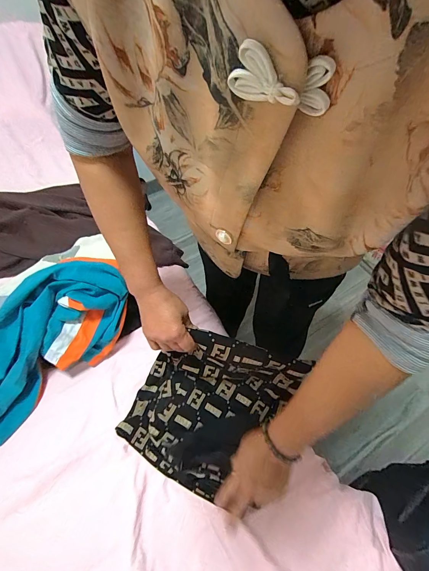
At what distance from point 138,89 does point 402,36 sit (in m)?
0.19

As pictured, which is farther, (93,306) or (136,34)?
(93,306)

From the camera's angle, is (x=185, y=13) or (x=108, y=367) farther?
(x=108, y=367)

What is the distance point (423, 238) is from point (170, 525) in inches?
23.17

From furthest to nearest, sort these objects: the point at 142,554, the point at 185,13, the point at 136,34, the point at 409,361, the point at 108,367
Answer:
the point at 108,367, the point at 142,554, the point at 409,361, the point at 136,34, the point at 185,13

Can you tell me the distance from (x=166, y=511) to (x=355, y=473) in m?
0.79

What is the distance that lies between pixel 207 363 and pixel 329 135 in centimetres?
45.7

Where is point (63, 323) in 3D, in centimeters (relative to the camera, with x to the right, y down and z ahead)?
(-30.6, 7.7, 60.1)

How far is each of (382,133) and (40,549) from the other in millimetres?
744

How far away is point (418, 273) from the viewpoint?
25.1 centimetres

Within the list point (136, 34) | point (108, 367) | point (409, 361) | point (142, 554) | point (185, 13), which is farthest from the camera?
point (108, 367)

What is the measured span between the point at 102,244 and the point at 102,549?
0.58 m

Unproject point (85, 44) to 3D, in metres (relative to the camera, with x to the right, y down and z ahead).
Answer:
(-0.110, -0.206, 0.254)

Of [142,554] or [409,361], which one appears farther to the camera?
[142,554]

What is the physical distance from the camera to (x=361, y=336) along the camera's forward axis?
0.35 m

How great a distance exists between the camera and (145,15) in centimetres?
20.2

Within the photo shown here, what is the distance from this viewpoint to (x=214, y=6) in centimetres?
17.4

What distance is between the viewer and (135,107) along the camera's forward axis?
10.18 inches

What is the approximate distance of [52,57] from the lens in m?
0.29

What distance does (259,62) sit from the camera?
17.2cm

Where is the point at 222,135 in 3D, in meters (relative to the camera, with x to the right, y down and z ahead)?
(0.006, -0.112, 0.221)

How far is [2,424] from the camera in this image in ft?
1.94

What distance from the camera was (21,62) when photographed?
106.7 centimetres
